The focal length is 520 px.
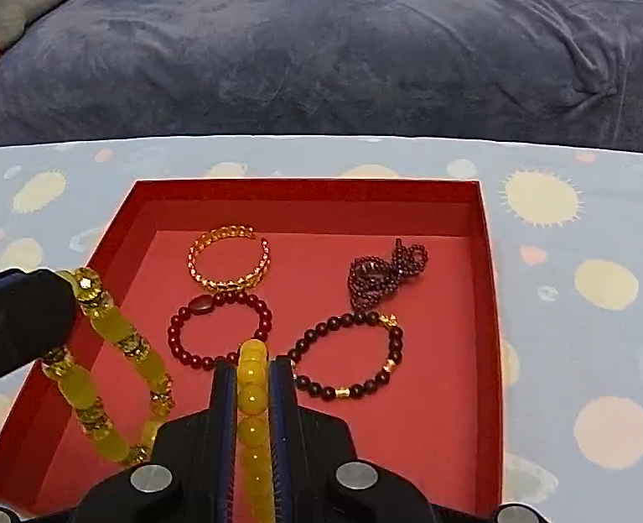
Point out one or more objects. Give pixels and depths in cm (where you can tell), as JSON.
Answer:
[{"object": "dark red bead bracelet", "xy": [220, 327]}, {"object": "chunky yellow bead bracelet", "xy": [117, 357]}, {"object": "purple chain", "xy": [386, 269]}, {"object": "gold cuff", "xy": [228, 258], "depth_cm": 36.1}, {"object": "red tray", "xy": [490, 357], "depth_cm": 24.7}, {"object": "amber bead bracelet", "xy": [253, 424]}]

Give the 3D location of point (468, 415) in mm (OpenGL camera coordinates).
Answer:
(80, -81, -263)

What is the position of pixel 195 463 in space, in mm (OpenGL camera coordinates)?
(-21, -35, -83)

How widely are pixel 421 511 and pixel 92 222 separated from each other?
40.1 cm

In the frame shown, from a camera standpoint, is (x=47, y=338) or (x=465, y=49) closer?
(x=47, y=338)

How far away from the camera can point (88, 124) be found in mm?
910

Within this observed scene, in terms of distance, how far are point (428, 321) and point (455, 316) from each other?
0.02 m

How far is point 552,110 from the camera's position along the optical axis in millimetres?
789

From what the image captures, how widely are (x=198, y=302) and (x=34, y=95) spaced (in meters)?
0.83

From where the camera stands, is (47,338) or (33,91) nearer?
(47,338)

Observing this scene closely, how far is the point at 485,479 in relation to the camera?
217 millimetres

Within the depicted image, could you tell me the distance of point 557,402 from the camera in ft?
0.86

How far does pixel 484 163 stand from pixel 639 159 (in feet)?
0.50

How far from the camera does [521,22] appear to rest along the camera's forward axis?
2.431 ft

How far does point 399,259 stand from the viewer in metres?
0.33

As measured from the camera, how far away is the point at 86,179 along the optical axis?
0.46m

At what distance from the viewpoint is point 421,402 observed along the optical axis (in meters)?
0.27

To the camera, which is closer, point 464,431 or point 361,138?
point 464,431
